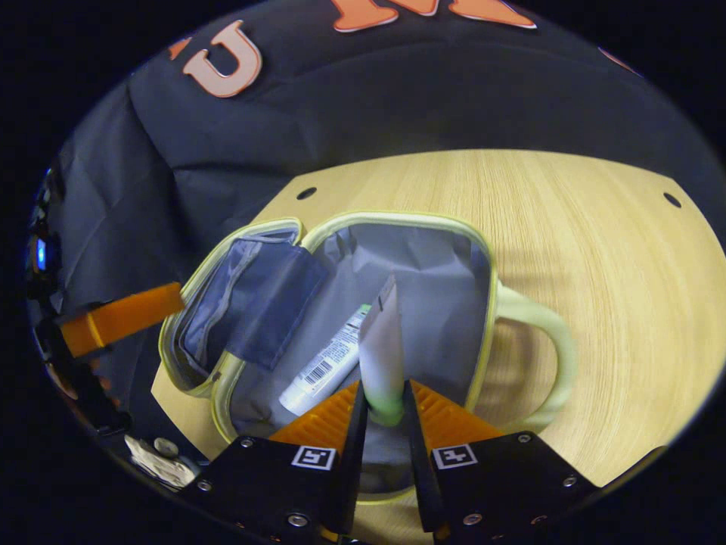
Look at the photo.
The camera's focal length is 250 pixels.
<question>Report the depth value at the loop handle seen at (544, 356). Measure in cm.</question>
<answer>Maybe 16.1 centimetres.</answer>
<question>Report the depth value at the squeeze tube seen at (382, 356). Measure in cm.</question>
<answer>Maybe 11.2 centimetres.</answer>
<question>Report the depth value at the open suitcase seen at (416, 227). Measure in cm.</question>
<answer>Maybe 24.1 centimetres.</answer>
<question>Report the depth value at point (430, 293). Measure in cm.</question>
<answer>Maybe 24.3 centimetres.</answer>
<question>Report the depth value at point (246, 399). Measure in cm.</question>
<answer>Maybe 18.7 centimetres.</answer>
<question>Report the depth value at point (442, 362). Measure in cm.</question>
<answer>Maybe 19.1 centimetres.</answer>
